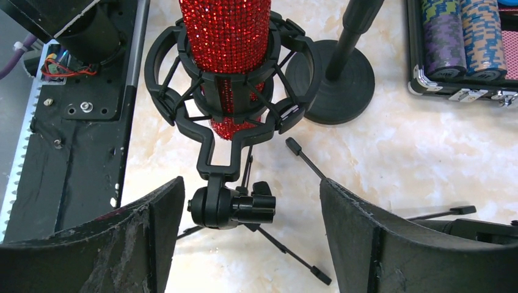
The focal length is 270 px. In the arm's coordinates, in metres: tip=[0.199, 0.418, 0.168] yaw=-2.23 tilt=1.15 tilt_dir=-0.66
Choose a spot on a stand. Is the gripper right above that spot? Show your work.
Stand: pixel (346, 91)
Where the gripper would land: (253, 204)
Error right in the picture ≈ 0.108 m
Error up in the picture ≈ 0.129 m
Picture right, in the arm's axes = (cos(yaw), sin(yaw)) = (cos(-2.23), sin(-2.23)) = (-0.612, -0.790)
Picture up, in the arm's axes = (-sin(yaw), cos(yaw)) = (0.790, -0.612)
Move = error right * picture right + error up * picture up = 0.108 * (-0.612, -0.790) + 0.129 * (0.790, -0.612) = (0.036, -0.164) m
New position = tip + move = (0.199, 0.418) + (0.036, -0.164) = (0.235, 0.254) m
Length of the move = sqrt(0.036^2 + (-0.164)^2) = 0.168 m
Lined up (within 0.02 m)? 0.168 >= 0.02, so no
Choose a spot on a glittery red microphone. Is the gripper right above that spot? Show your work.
Glittery red microphone: pixel (227, 24)
Where the gripper would land: (253, 204)
Error right in the picture ≈ -0.010 m
Error up in the picture ≈ 0.054 m
Picture right, in the arm's axes = (cos(yaw), sin(yaw)) = (cos(-2.23), sin(-2.23)) = (-0.612, -0.790)
Picture up, in the arm's axes = (-sin(yaw), cos(yaw)) = (0.790, -0.612)
Move = error right * picture right + error up * picture up = -0.010 * (-0.612, -0.790) + 0.054 * (0.790, -0.612) = (0.049, -0.025) m
New position = tip + move = (0.199, 0.418) + (0.049, -0.025) = (0.248, 0.393) m
Length of the move = sqrt(0.049^2 + (-0.025)^2) = 0.055 m
Lined up (within 0.02 m)? 0.055 >= 0.02, so no
